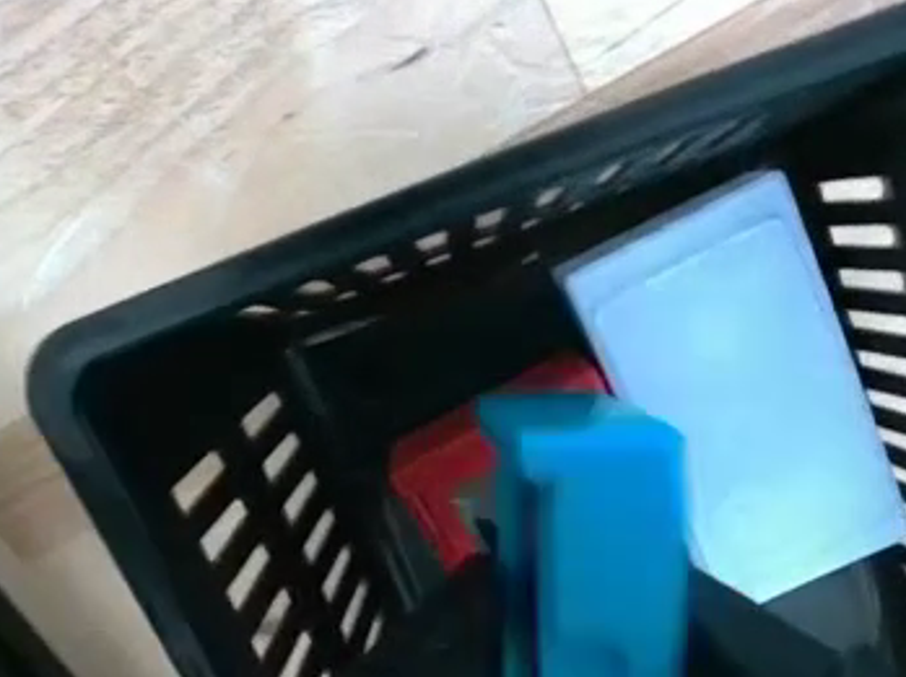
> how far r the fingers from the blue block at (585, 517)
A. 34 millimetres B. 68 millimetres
A. 34 millimetres
